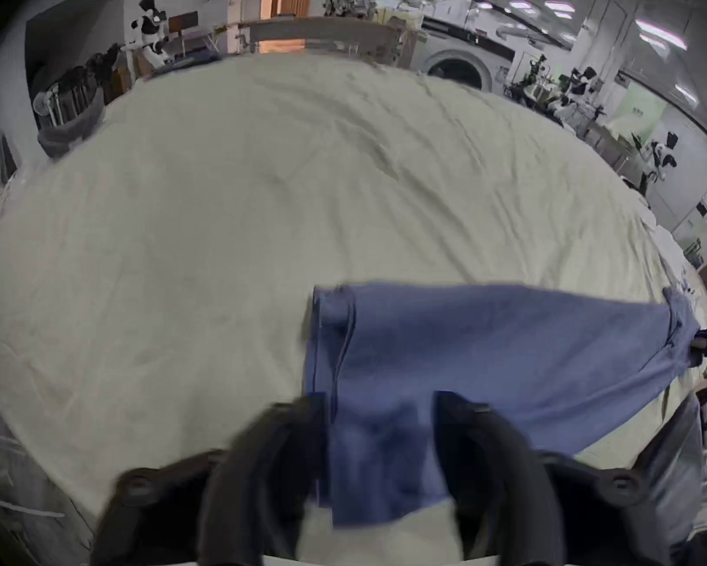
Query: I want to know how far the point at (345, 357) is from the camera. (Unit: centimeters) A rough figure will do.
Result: ~14 centimeters
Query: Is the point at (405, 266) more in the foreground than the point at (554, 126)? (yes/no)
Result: Yes
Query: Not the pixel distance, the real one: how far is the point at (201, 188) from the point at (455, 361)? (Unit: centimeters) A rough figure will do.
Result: ~26 centimeters
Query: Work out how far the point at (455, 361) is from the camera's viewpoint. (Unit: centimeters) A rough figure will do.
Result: ~14 centimeters
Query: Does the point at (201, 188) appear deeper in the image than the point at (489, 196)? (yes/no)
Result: No
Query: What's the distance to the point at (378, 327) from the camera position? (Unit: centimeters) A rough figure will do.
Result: ~14 centimeters
